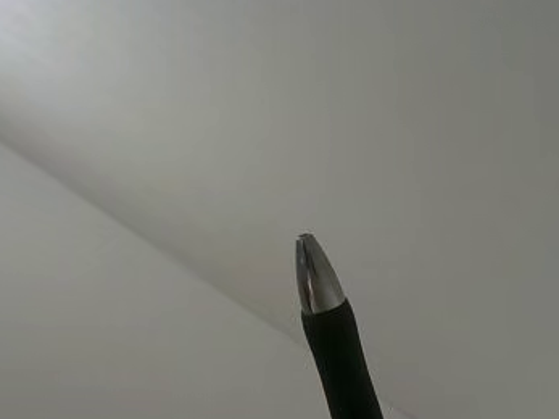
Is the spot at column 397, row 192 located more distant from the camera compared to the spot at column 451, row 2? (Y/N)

Y.

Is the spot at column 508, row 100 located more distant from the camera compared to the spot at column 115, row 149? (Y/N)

N.

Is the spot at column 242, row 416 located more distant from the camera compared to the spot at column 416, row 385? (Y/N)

Y.

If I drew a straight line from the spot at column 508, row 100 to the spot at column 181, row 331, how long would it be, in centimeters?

Just about 77.7 centimeters.

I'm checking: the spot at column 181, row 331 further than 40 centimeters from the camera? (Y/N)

Y.

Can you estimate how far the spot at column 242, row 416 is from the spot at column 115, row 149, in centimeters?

Somewhere around 43.2 centimeters.

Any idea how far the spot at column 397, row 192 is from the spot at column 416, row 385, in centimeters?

I get 36.6 centimeters.

